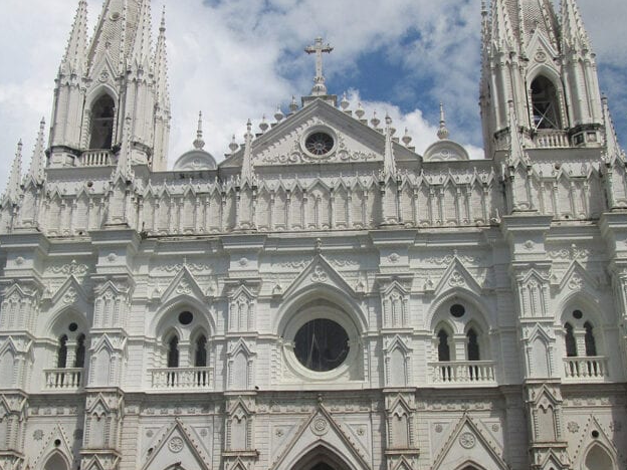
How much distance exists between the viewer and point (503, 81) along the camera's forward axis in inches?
1298

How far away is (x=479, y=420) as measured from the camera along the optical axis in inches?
1064

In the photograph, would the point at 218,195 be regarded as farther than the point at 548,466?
Yes

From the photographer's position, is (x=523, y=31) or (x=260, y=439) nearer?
(x=260, y=439)

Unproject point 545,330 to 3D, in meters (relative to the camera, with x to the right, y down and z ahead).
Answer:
(7.39, 3.07, 27.17)

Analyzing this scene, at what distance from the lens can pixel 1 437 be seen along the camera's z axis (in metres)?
26.7

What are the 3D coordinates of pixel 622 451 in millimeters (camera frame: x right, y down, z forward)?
(9614, 6744, 26386)

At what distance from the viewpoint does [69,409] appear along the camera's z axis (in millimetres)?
27845

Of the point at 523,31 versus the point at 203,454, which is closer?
the point at 203,454

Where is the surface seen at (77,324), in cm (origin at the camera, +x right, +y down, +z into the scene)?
(-827, 316, 2953)

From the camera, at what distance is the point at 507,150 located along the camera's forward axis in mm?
31257

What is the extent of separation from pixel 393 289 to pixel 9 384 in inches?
512

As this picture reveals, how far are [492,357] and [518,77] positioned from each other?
11.6 meters

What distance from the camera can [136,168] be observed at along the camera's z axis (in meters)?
31.7

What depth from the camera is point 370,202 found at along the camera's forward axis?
98.7ft

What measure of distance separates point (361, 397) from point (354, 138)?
9907mm

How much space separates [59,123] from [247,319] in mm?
11872

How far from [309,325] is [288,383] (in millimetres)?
2420

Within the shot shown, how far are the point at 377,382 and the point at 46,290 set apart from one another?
1203 centimetres

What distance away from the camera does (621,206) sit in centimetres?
2910

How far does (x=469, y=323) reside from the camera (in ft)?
94.5
